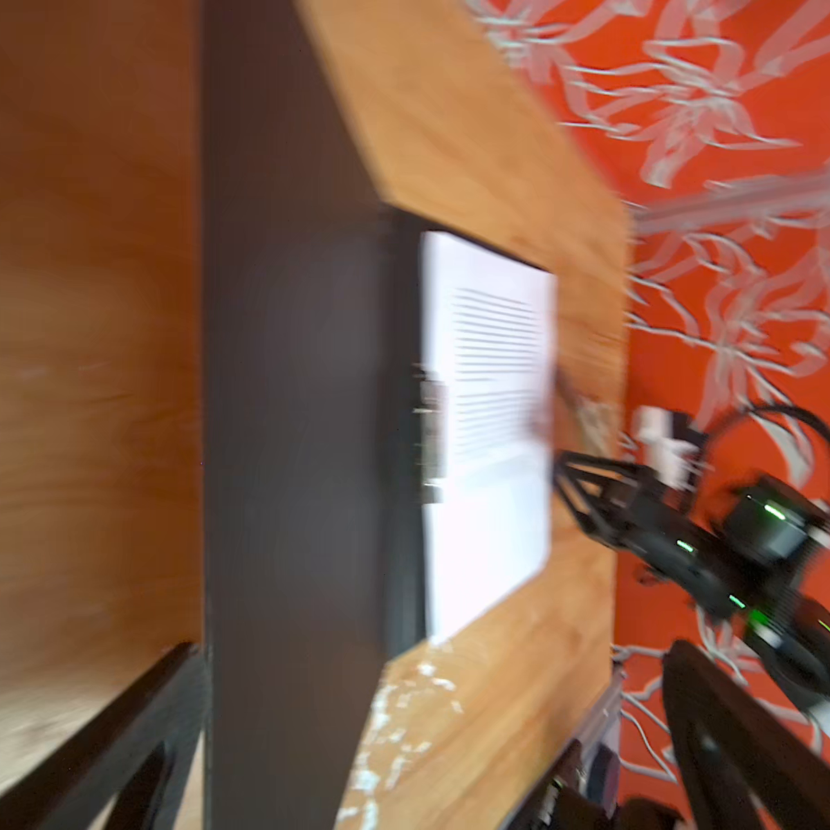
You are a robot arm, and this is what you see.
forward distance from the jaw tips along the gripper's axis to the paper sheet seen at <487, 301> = 0.37 meters
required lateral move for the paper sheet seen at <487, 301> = Right
